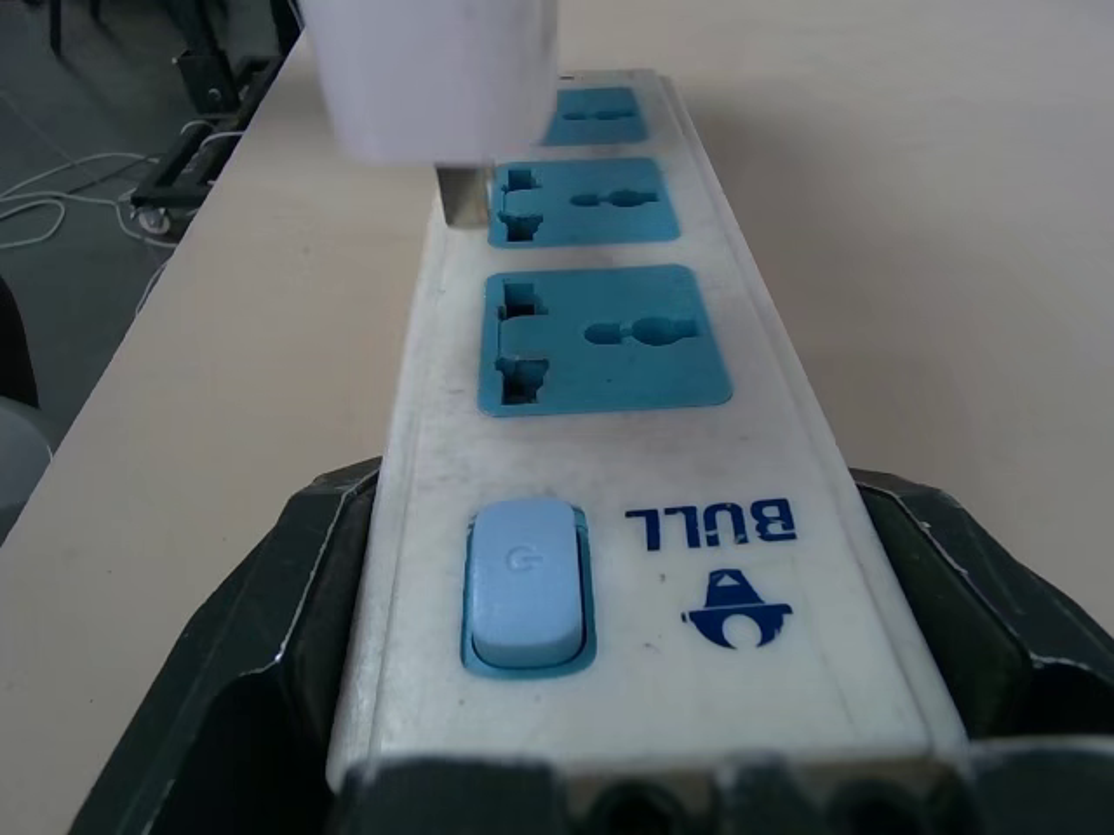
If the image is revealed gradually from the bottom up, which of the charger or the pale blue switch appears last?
the charger

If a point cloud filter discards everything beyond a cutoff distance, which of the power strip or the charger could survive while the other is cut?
the charger

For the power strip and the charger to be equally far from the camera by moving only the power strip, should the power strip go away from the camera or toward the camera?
toward the camera

